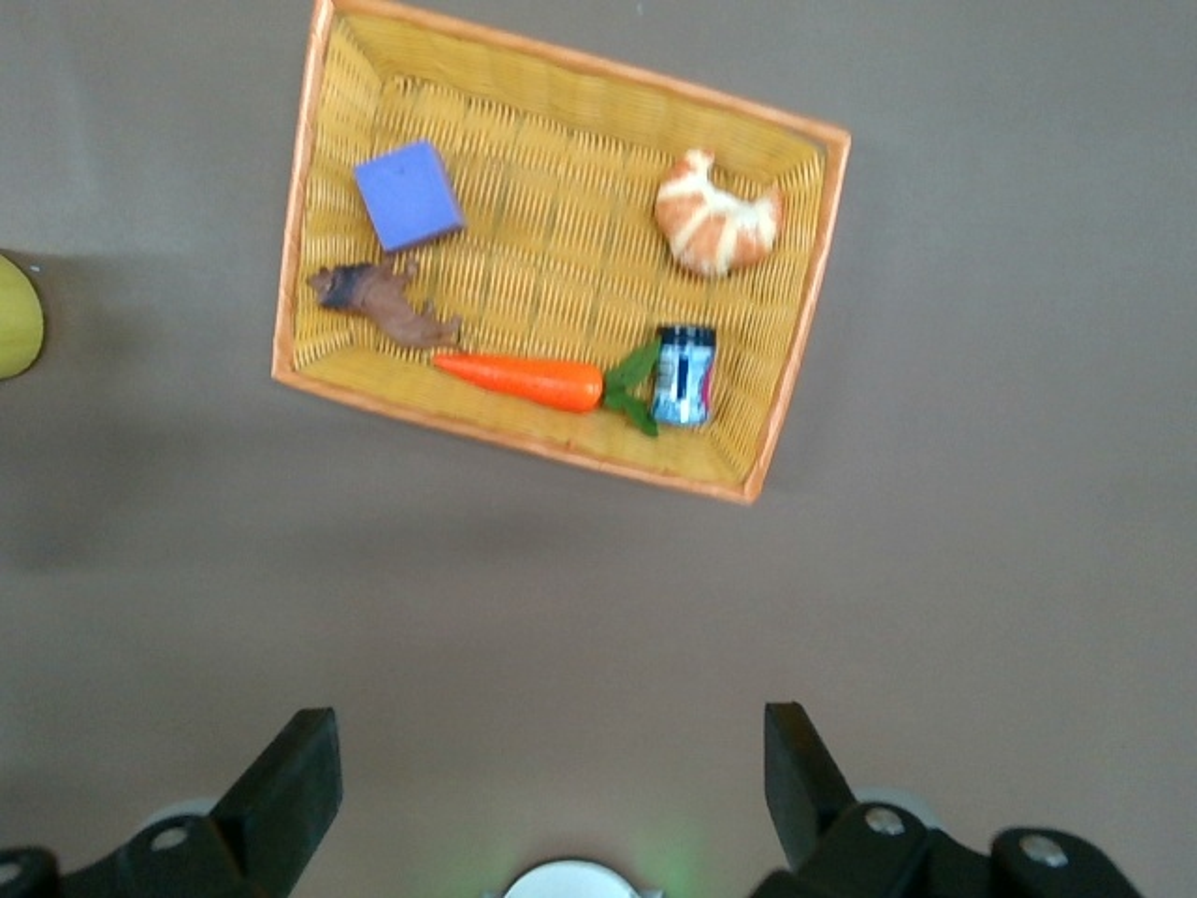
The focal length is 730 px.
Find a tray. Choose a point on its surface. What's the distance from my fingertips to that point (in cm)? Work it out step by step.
Where the fingertips would meet: pixel (555, 715), depth ≈ 16.4 cm
Tray: pixel (767, 375), depth ≈ 57.8 cm
Forward = object depth - fingertip depth = 57.8 - 16.4 = 41.4 cm
Right of the fingertips ≈ 14.2 cm
Down from the fingertips ≈ -12.1 cm
Distance = √(forward² + right² + down²) = √(41.4² + 14.2² + (-12.1)²) = 45.4 cm
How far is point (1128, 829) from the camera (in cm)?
69.7
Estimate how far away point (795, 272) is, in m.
0.56
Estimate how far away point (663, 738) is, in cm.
66.9
